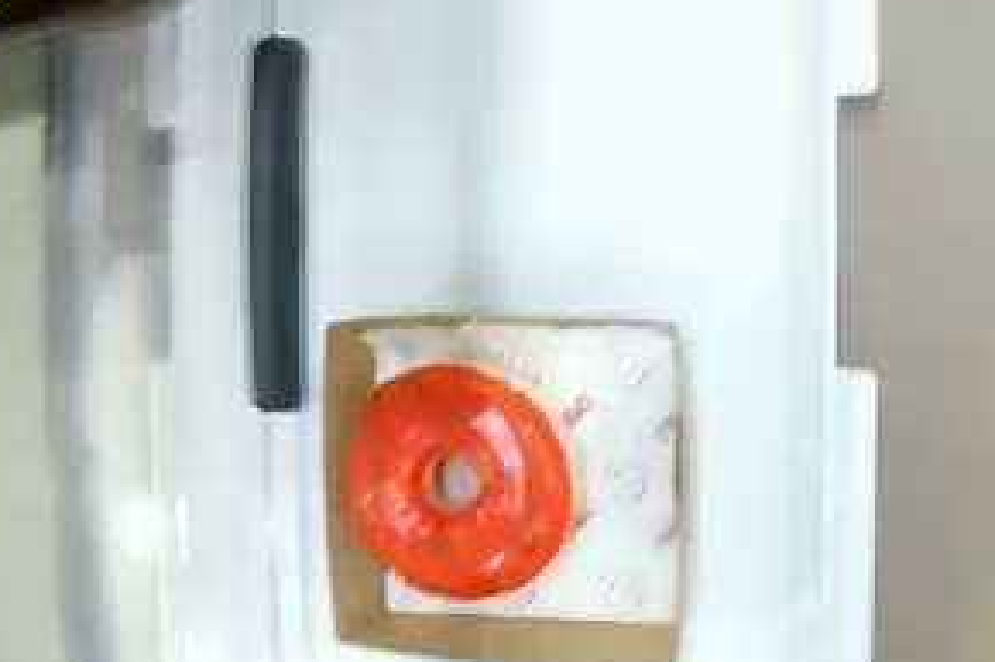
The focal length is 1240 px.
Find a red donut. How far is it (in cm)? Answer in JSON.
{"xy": [458, 492], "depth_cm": 47.1}
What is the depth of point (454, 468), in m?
0.472
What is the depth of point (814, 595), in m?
0.457
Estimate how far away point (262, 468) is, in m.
0.513
